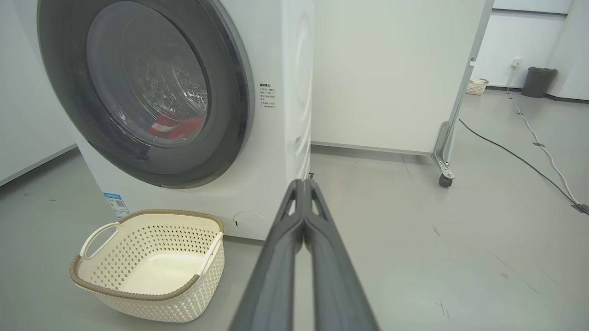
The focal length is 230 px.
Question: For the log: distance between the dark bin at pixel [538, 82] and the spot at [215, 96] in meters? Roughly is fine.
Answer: 3.07 meters

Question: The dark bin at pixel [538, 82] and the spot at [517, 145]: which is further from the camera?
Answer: The dark bin at pixel [538, 82]

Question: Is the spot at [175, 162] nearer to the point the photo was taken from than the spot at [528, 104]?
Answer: Yes

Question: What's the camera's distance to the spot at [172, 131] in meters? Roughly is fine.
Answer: 0.56 meters

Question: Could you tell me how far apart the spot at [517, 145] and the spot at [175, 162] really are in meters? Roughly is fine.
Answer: 1.65 meters

